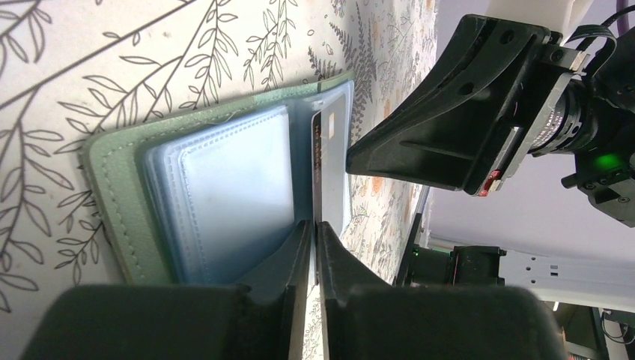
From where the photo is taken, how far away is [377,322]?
1.25 inches

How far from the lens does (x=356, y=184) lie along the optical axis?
247mm

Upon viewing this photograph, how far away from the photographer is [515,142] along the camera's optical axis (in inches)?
7.58

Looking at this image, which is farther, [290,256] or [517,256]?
[517,256]

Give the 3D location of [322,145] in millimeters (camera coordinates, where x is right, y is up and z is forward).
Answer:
(1, 17, 143)

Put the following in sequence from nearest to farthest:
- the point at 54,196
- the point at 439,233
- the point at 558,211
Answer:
the point at 54,196 → the point at 558,211 → the point at 439,233

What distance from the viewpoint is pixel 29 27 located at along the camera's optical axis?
5.7 cm

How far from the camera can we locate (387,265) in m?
0.41

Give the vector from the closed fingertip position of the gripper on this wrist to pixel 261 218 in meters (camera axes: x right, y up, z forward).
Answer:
(-0.018, 0.006, -0.035)

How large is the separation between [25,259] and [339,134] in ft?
0.44

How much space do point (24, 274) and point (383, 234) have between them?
32.9 cm

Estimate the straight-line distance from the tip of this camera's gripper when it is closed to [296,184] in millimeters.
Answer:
25

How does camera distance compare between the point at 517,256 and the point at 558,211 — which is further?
the point at 558,211

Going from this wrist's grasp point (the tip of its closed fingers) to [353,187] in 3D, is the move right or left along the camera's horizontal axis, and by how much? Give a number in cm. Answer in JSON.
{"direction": "right", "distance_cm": 2.7}

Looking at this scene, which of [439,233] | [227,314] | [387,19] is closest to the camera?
[227,314]

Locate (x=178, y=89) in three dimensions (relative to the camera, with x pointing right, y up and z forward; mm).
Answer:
(-39, 26, 88)

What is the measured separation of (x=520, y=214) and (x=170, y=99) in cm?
84.9

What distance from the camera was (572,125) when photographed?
21.3 centimetres

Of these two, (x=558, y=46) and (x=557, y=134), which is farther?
(x=557, y=134)

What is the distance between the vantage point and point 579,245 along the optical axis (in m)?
0.74

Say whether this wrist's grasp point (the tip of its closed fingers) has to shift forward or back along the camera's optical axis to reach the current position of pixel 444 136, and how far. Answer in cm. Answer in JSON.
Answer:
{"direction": "forward", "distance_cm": 4.9}

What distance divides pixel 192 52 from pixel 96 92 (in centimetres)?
3.0

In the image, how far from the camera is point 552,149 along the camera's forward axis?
231mm

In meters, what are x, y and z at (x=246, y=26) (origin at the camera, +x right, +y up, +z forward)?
(-0.025, 0.054, 0.110)

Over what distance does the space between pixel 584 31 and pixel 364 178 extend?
0.537 ft

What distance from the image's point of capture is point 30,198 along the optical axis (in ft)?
0.20

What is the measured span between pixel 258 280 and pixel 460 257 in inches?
19.67
